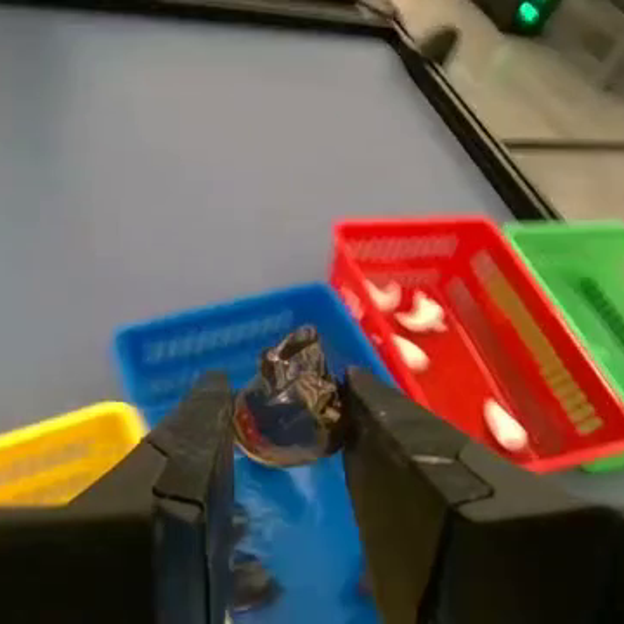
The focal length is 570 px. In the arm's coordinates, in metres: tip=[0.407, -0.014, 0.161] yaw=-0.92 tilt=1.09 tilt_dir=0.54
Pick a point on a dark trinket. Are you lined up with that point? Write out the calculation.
Dark trinket: pixel (285, 404)
Spot straight below the gripper: (284, 409)
Offset right in the image ≈ -0.002 m
Offset up in the image ≈ -0.005 m
Image right, in the arm's axes = (cos(yaw), sin(yaw)) = (cos(-0.92), sin(-0.92)) = (0.606, -0.796)
Image up, in the arm's axes = (-sin(yaw), cos(yaw)) = (0.796, 0.606)
Move = offset right × image right + offset up × image up = -0.002 × (0.606, -0.796) + (-0.005) × (0.796, 0.606) = (-0.005, -0.001) m
Goal = tip + move = (0.407, -0.014) + (-0.005, -0.001) = (0.402, -0.015) m
Length of the move = √((-0.005)² + (-0.001)²) = 0.005 m
Lined up (within 0.02 m)? 0.005 < 0.02, so yes
